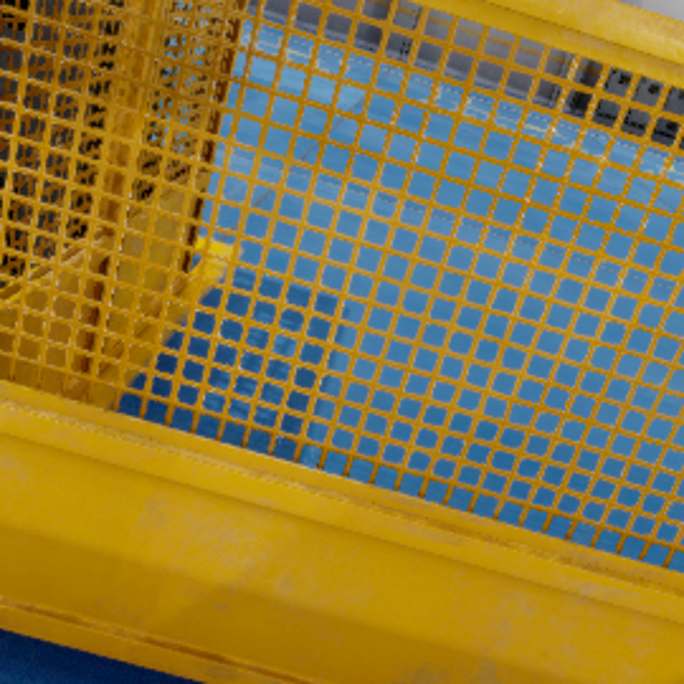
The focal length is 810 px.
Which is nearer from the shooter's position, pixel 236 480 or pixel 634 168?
pixel 634 168

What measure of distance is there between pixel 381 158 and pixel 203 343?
6.35 feet

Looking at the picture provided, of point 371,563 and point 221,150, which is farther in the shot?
point 221,150

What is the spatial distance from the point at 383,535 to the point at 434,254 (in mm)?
3579

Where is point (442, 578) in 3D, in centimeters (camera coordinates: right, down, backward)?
(21, 46, -163)

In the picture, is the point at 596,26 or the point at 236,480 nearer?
the point at 596,26

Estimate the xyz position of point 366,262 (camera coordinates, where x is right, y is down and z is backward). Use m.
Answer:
(0.16, -0.46, -4.51)

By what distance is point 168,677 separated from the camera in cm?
177

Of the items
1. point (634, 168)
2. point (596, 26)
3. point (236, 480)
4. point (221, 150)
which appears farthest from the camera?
point (221, 150)

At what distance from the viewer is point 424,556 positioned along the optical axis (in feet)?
5.30

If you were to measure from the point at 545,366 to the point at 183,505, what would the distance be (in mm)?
2557

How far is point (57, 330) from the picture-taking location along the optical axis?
2.32m

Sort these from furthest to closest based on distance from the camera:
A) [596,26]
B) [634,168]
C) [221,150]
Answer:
[221,150], [634,168], [596,26]

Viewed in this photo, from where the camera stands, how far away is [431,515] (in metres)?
1.58

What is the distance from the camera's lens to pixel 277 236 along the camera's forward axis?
177 inches

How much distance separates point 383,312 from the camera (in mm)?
3903

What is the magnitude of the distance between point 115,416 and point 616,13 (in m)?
1.13

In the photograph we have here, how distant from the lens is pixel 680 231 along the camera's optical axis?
809cm

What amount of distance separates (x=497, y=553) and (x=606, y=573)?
217 mm

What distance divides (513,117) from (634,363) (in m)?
10.3

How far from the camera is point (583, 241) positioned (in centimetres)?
645

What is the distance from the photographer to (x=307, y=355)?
3276 mm

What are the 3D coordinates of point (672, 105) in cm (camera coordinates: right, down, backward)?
(751, -537, -1733)
